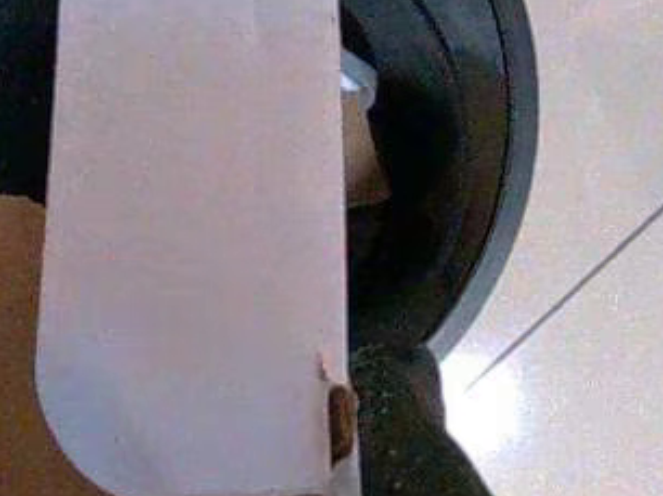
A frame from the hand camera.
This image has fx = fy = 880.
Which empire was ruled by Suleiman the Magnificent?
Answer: The Ottoman Empire
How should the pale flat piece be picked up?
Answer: Grip it gently by its edges
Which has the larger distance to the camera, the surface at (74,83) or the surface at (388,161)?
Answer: The surface at (388,161).
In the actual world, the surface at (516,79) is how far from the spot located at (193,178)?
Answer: 279 mm.
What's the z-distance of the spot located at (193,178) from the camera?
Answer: 66 mm.
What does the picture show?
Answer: A large pale flat piece with a rounded corner covers part of a black round container-like object, which sits on a shiny light tiled floor.
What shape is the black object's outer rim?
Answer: Curved, like part of a circle
